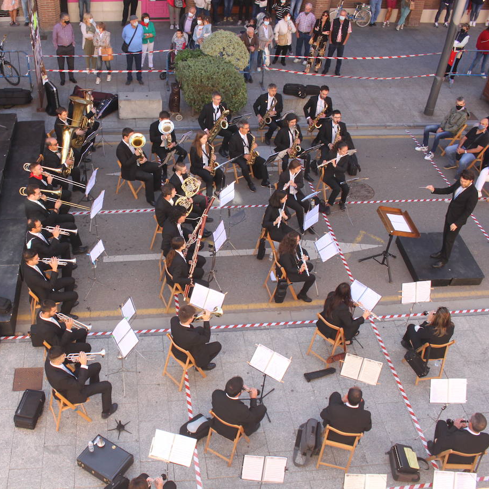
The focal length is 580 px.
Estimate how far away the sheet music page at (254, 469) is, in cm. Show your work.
Edge pixels: (254, 455), (251, 480)
Real size ≈ 29.5 cm
Size in the image = √((254 − 251)² + (480 − 455)²) = 25 px
Distance from the camera = focal length × real size / size in the image = 580 × 29.5 / 25 = 684.4 cm
